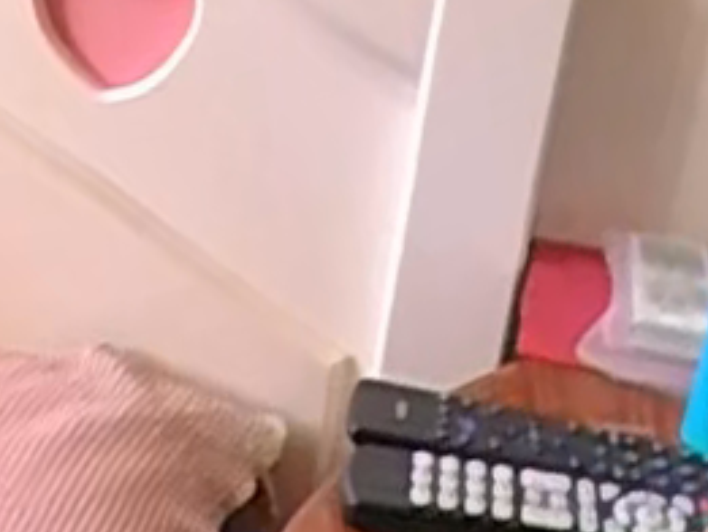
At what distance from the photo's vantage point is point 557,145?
934mm

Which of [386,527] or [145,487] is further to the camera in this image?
[145,487]

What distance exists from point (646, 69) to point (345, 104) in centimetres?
19.6

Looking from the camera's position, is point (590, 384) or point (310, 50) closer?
point (590, 384)

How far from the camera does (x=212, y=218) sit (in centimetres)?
109.0

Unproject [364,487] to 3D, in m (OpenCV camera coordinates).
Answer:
(0.004, 0.087, 0.661)

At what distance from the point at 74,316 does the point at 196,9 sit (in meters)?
0.29

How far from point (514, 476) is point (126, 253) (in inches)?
18.75

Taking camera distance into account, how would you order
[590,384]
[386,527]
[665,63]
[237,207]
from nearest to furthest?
1. [386,527]
2. [590,384]
3. [665,63]
4. [237,207]

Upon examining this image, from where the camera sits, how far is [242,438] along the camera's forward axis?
0.92 metres

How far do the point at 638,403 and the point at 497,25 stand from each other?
0.658 ft

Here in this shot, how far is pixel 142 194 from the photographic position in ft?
3.46

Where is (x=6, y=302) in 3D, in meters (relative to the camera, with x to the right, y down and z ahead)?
(-0.232, 0.024, 1.111)

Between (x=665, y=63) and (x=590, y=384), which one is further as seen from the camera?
(x=665, y=63)

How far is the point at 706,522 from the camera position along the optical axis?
26.21 inches

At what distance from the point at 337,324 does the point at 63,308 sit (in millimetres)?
189

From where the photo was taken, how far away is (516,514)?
0.65m

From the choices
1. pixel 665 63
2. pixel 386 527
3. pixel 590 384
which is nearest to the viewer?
pixel 386 527

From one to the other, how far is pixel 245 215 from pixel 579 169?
9.83 inches

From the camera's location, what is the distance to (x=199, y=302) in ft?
3.71

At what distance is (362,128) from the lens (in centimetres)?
104.6

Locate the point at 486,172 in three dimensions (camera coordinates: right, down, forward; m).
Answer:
(0.072, -0.051, 0.912)

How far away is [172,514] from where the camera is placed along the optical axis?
2.771ft
